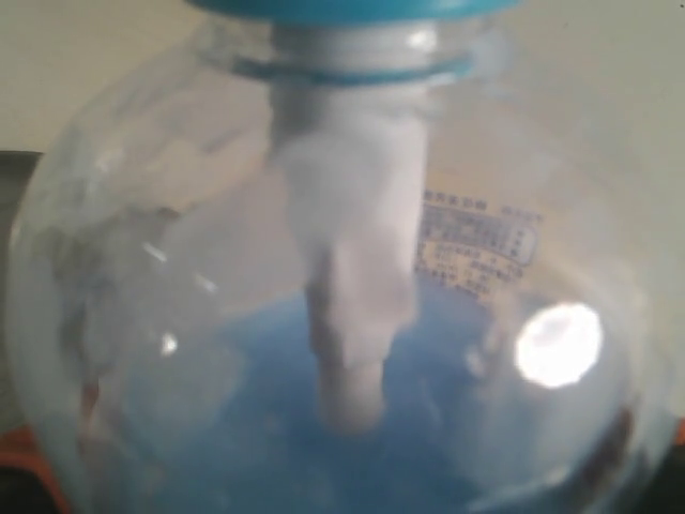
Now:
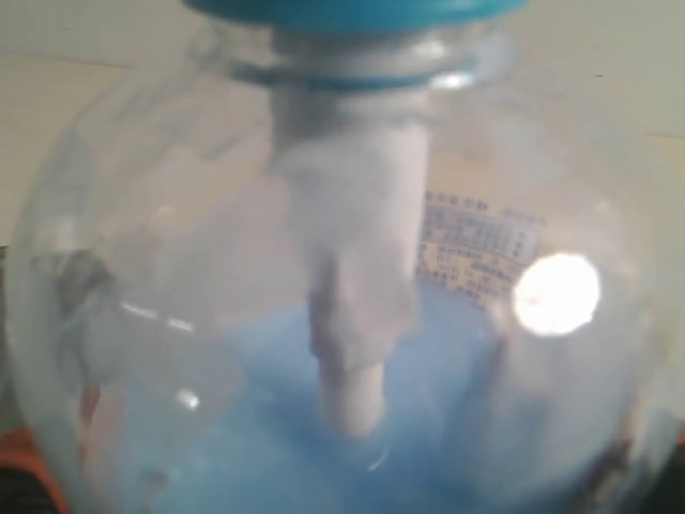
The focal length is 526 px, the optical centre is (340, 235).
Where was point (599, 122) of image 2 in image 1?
[673, 249]
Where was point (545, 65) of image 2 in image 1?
[641, 177]
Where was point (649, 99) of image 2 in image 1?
out of view
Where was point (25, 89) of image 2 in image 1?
[148, 20]
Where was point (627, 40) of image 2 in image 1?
out of view
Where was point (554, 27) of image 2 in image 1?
[665, 146]
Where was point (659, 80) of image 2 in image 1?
out of view
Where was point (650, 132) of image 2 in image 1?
out of view
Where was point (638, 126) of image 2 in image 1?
out of view
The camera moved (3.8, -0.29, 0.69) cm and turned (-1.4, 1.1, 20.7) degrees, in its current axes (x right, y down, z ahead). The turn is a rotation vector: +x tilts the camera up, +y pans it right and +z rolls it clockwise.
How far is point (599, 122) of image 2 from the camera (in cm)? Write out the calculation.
Same point in image 1: (673, 249)
Lens distortion: small
Corrected for the turn = (673, 249) rotated by (1.4, -1.1, -20.7) degrees = (641, 121)
Shift in x = 641 - 599 = 42 px
Pixels from centre = 641 - 340 = 301 px
Depth = (focal length × move right - pixels from centre × move ahead) / shift = (526 × 3.8 - 301 × 0.69) / 42 = (1998.8 - 207.69) / 42 = 1791.11 / 42 = 42.6 cm
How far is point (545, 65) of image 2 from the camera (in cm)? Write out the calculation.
Same point in image 1: (641, 177)
Lens distortion: small
Corrected for the turn = (641, 177) rotated by (1.4, -1.1, -20.7) degrees = (588, 64)
Shift in x = 588 - 545 = 43 px
Pixels from centre = 588 - 340 = 248 px
Depth = (focal length × move right - pixels from centre × move ahead) / shift = (526 × 3.8 - 248 × 0.69) / 43 = (1998.8 - 171.12) / 43 = 1827.68 / 43 = 42.5 cm
